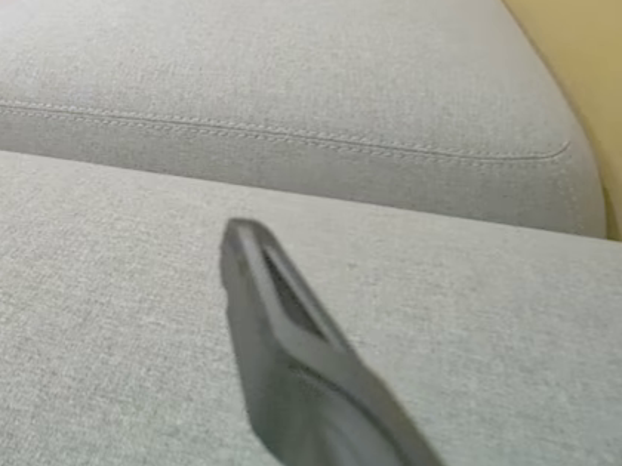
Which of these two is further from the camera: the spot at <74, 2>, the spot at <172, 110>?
The spot at <74, 2>.

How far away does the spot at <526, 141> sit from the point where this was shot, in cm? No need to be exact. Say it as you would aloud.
Fifty-five centimetres.

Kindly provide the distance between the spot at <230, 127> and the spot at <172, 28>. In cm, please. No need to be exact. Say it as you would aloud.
Fourteen centimetres.

